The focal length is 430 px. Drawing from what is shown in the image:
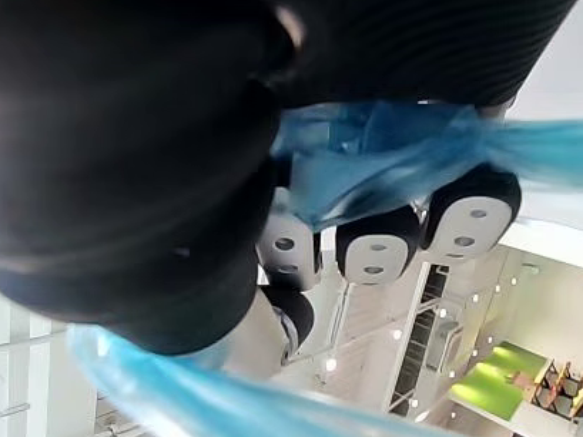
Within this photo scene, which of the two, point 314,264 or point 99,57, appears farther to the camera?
point 314,264

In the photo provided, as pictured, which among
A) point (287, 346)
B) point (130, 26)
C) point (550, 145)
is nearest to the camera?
point (130, 26)

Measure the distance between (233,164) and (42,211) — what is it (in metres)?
0.022

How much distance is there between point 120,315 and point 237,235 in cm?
2.2

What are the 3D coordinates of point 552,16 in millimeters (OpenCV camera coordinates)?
(36, -28, 59)

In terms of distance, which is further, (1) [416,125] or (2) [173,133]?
(1) [416,125]

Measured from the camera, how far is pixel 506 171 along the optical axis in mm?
93

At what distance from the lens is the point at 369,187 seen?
0.097m

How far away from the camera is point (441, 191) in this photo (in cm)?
10.1

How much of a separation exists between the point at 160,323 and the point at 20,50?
0.044 metres

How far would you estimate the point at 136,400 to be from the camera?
9.1 centimetres

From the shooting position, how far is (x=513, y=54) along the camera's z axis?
6.5 centimetres

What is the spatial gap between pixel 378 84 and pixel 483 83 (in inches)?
0.71

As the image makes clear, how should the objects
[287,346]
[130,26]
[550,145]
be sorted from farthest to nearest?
[287,346] > [550,145] > [130,26]

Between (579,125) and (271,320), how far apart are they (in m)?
0.079

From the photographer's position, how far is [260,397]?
93mm

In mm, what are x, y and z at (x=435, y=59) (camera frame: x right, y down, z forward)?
(21, -23, 64)

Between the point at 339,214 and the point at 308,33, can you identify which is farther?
the point at 339,214

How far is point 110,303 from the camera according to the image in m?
0.066

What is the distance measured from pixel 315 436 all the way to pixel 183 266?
5.1 centimetres

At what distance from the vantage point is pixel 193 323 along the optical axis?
0.077 m

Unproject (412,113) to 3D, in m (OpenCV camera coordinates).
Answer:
(0.024, -0.021, 0.086)

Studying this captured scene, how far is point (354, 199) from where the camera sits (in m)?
0.100
